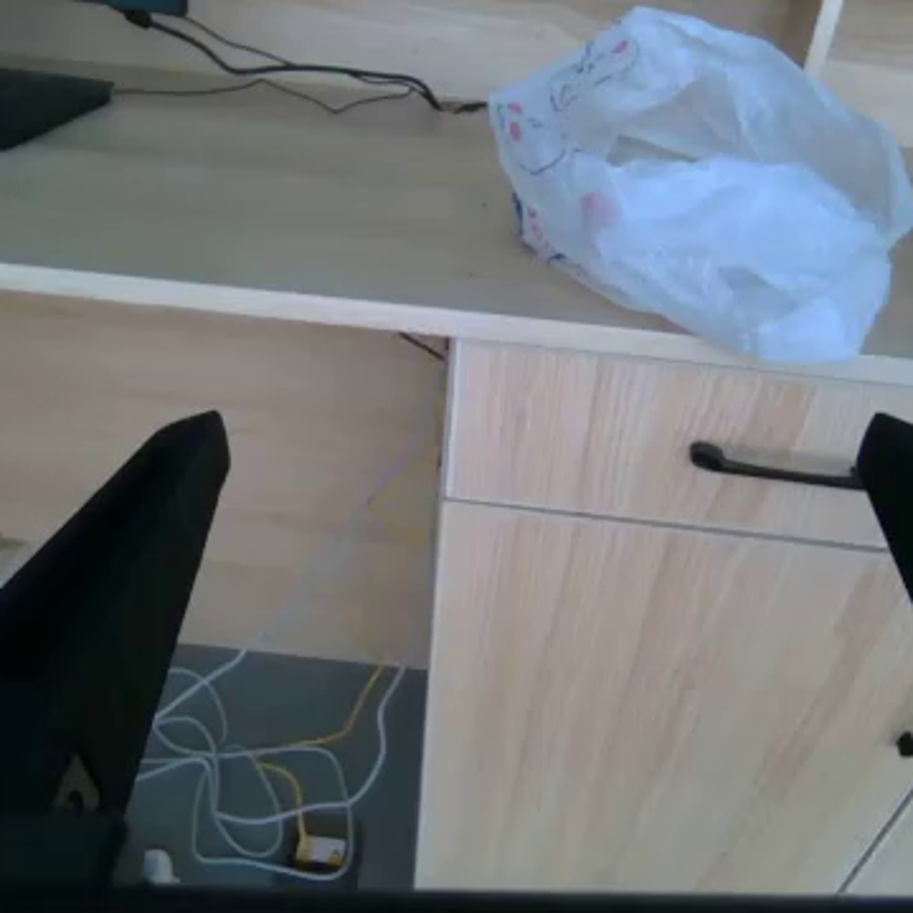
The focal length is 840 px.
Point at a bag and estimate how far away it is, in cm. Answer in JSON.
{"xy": [711, 188], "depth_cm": 44.6}
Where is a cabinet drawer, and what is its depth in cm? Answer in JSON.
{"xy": [576, 427], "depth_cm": 54.3}
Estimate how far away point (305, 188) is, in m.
0.636
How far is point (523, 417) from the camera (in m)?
0.541
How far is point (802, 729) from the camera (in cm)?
71.0
